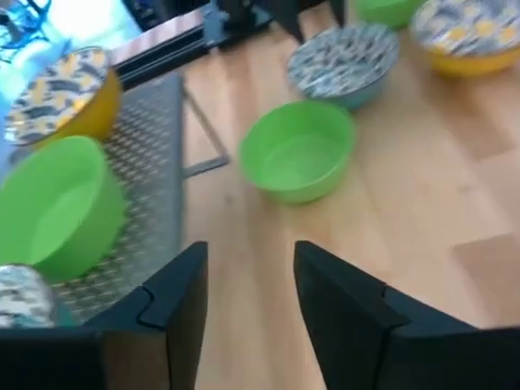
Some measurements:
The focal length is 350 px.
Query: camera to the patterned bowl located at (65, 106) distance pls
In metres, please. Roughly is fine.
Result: roughly 0.34m
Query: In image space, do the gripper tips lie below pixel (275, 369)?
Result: no
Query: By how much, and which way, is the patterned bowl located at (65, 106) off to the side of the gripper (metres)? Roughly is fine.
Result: left by 0.16m
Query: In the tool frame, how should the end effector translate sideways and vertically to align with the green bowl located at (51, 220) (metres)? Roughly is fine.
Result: left by 0.16m; down by 0.06m
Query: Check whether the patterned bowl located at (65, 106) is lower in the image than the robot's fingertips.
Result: no
